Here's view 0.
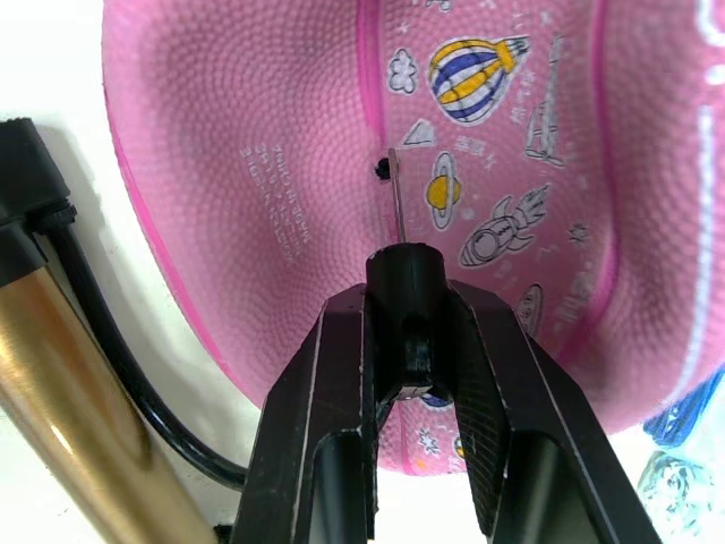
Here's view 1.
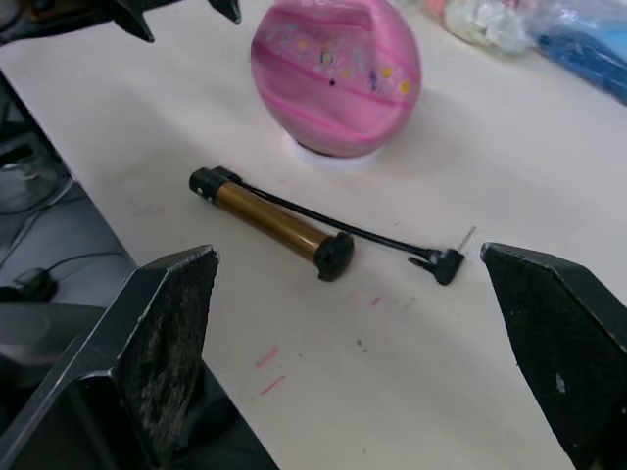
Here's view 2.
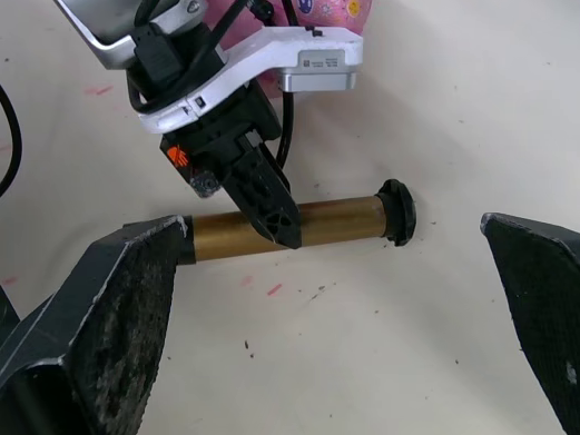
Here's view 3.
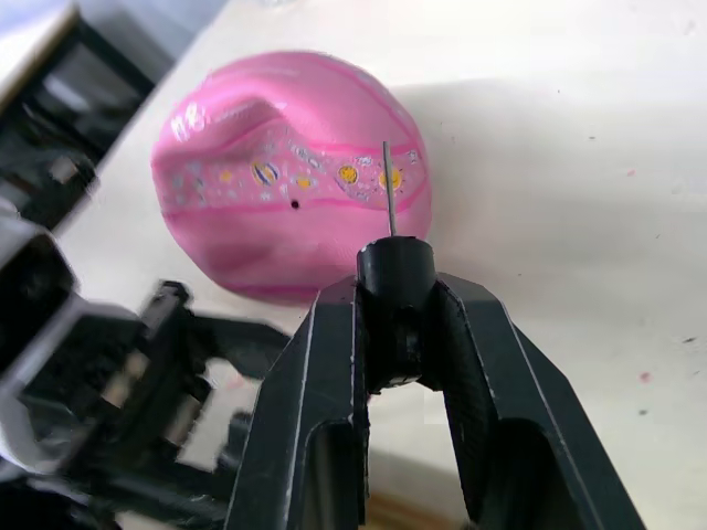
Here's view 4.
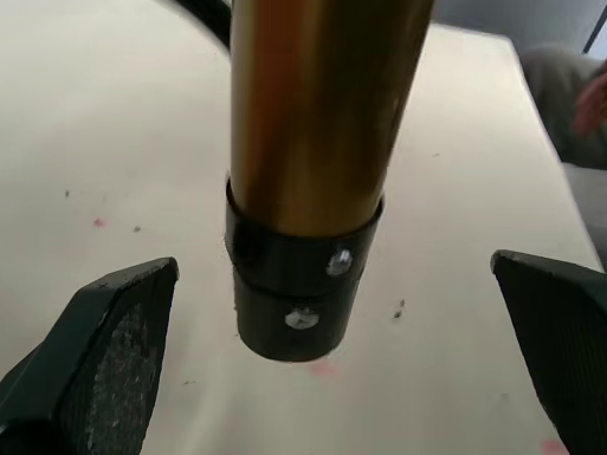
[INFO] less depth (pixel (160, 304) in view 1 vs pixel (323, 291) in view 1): Pixel (160, 304) in view 1.
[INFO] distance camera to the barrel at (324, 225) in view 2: 0.281 metres.
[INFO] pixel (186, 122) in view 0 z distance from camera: 0.077 metres.
